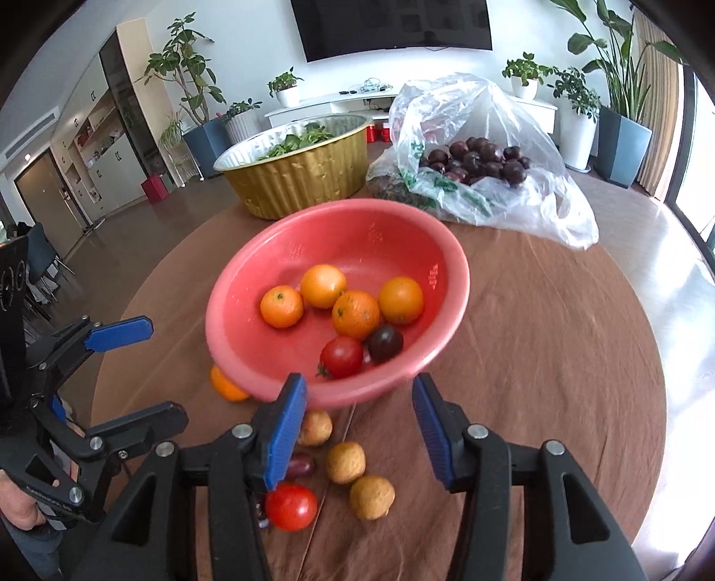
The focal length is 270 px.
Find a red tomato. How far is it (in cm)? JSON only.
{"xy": [342, 356], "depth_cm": 17.8}
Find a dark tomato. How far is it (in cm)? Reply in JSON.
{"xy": [385, 343], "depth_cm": 18.4}
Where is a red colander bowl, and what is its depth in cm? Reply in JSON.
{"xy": [250, 277], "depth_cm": 23.0}
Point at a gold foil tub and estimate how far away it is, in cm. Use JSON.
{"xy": [295, 183], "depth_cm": 30.5}
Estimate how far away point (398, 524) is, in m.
0.129
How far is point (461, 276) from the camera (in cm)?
16.4
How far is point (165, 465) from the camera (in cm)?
5.5
